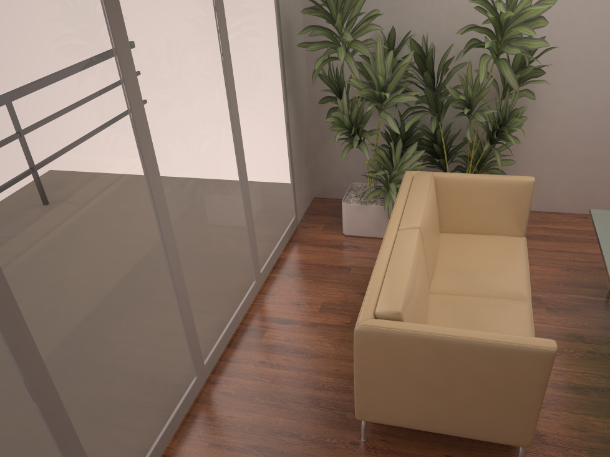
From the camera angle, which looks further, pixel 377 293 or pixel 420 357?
pixel 377 293

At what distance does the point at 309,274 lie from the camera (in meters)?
4.30

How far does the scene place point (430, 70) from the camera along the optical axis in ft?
13.6

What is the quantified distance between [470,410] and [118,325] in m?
1.67

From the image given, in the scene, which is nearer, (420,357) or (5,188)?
(5,188)

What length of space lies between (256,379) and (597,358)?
6.82ft

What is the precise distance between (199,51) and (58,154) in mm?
1246

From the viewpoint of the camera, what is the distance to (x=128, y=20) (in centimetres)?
240

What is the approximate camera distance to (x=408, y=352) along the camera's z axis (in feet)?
8.07

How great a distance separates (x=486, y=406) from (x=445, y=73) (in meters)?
2.75

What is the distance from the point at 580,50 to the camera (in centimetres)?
428

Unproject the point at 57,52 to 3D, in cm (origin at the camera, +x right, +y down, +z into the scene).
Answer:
(-87, -61, 200)

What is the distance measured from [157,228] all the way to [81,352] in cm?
74

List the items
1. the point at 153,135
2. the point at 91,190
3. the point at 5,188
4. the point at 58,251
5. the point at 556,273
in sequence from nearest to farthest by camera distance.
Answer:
the point at 5,188 < the point at 58,251 < the point at 91,190 < the point at 153,135 < the point at 556,273

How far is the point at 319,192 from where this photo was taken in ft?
17.9

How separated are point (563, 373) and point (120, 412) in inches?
98.1

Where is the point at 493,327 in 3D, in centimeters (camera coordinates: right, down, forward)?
(103, 54, 296)

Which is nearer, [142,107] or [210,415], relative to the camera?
[142,107]

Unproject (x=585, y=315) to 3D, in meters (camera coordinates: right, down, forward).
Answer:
(1.88, 0.58, 3.64)

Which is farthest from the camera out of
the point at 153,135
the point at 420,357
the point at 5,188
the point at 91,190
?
the point at 153,135

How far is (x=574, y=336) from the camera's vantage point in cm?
347

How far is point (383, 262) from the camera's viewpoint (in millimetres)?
2920

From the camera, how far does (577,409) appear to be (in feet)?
9.66
